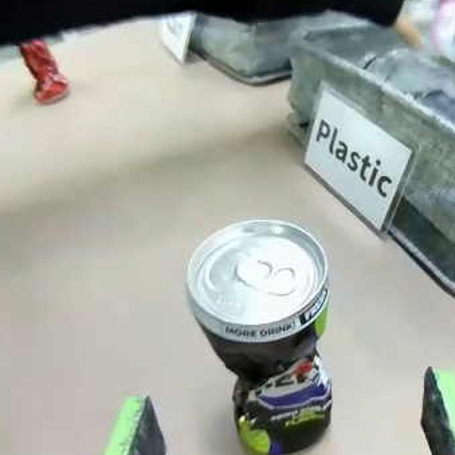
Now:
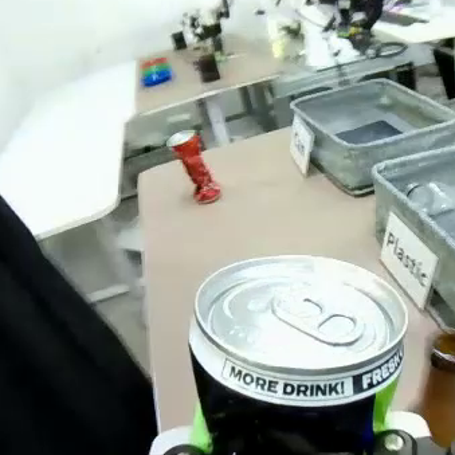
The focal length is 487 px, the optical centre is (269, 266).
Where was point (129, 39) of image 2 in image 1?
out of view
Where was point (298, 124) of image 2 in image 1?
hidden
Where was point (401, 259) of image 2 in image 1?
[344, 159]
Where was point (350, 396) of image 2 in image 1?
moved
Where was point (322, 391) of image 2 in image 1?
moved
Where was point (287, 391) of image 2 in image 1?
moved
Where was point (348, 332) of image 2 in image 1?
moved
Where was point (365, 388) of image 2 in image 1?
moved
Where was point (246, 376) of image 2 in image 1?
moved
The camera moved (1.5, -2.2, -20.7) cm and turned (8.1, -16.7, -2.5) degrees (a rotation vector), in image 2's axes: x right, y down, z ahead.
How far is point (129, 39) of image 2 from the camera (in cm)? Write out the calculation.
Same point in image 1: out of view, so can't triangulate
Depth by eye ≈ 306.0 cm
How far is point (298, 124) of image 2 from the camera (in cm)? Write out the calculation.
Same point in image 1: hidden, so can't triangulate
Depth by eye ≈ 87.2 cm
